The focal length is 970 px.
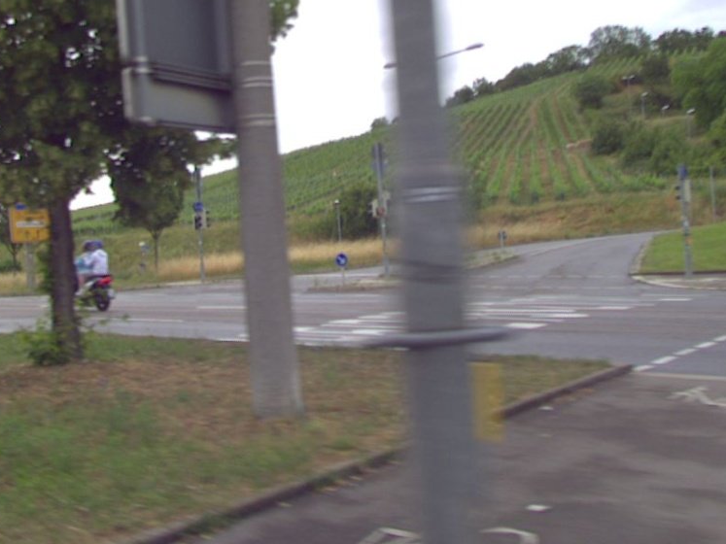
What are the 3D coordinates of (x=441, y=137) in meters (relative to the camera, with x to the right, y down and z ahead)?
(0.18, -0.31, 2.34)

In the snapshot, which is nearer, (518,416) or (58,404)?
(518,416)

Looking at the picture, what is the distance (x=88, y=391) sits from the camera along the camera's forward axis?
888 centimetres

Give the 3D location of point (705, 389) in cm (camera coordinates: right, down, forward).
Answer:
(282, 95, 840)

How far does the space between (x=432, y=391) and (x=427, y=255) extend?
20.3 ft

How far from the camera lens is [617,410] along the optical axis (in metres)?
7.78

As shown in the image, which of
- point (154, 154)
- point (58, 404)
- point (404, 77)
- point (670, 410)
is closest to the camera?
point (404, 77)

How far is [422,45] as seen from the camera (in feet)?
7.66

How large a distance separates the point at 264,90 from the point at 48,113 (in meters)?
2.88

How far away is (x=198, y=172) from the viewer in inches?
429

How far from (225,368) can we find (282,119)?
3274mm

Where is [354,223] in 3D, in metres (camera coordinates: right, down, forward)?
(-0.72, -3.48, 71.85)

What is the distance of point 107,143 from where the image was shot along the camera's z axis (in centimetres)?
944

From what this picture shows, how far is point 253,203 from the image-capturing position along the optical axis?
7.66m

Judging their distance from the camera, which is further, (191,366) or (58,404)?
(191,366)

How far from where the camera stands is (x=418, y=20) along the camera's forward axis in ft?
7.68

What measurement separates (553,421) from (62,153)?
16.5 feet

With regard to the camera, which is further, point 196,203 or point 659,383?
point 196,203

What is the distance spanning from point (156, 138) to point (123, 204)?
2.55 feet

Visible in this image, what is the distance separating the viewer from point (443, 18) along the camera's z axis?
2.32m

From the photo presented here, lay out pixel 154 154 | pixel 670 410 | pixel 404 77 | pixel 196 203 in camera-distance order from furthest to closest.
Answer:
pixel 196 203
pixel 154 154
pixel 670 410
pixel 404 77

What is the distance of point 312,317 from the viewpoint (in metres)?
17.6

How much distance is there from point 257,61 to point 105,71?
3.01 metres
